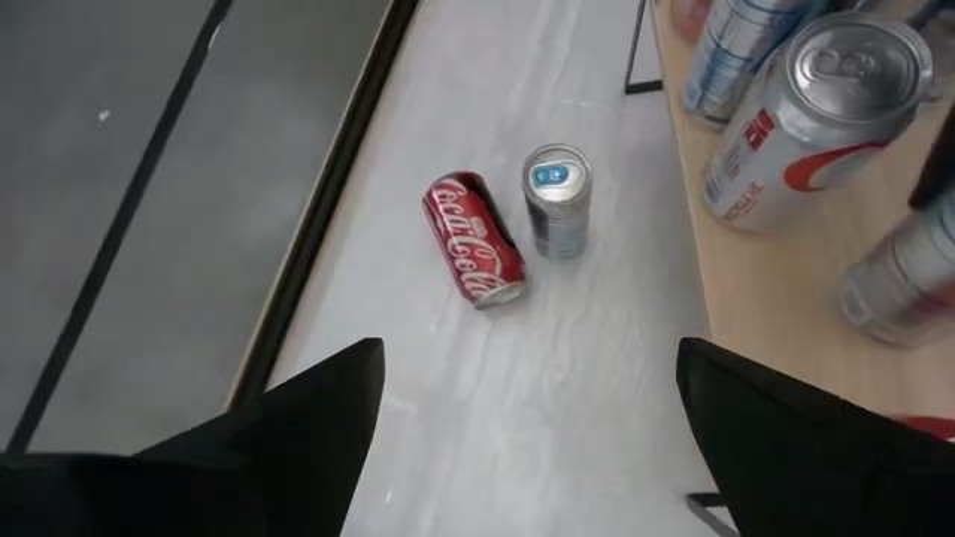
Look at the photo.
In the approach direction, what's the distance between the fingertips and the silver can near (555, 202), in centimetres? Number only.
25.3

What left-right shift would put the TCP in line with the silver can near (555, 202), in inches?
1.7 to the right

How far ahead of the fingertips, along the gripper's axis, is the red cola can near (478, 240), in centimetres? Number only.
31.4

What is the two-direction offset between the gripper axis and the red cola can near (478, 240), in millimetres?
14 to the left, 63 down

